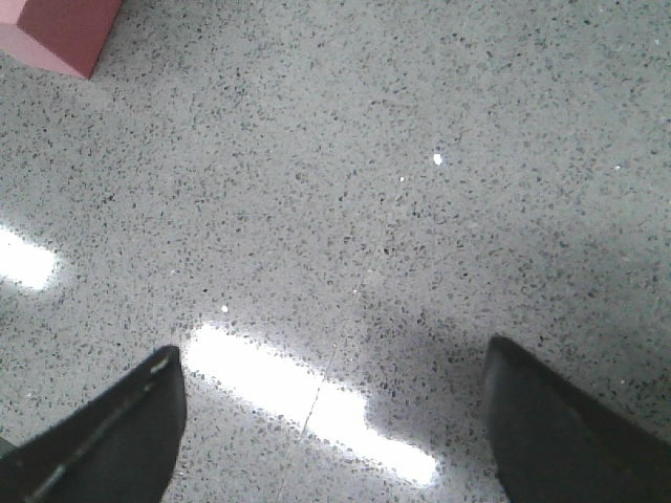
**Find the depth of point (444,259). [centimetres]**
25.8 cm from the camera.

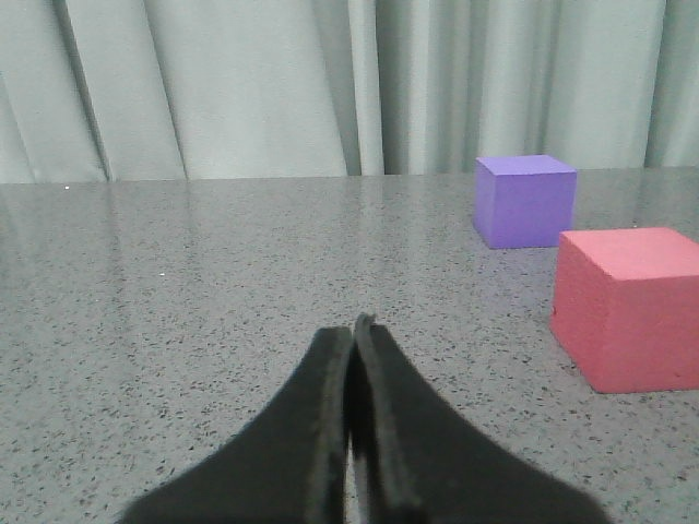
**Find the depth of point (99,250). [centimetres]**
44.1 cm from the camera.

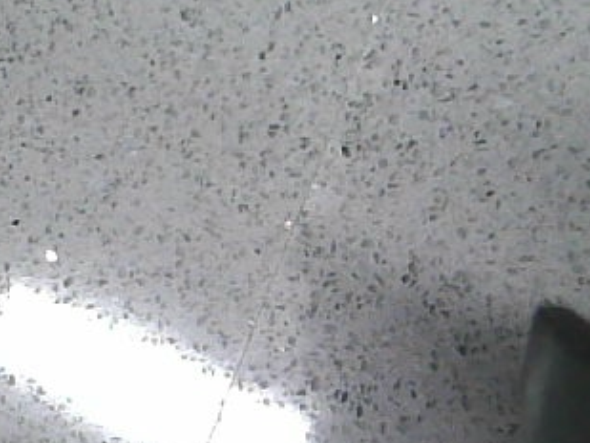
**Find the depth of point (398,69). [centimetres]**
26.6 cm from the camera.

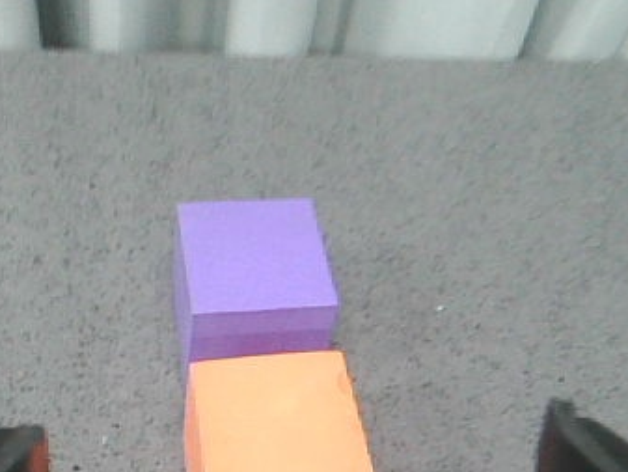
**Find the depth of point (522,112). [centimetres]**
56.9 cm from the camera.

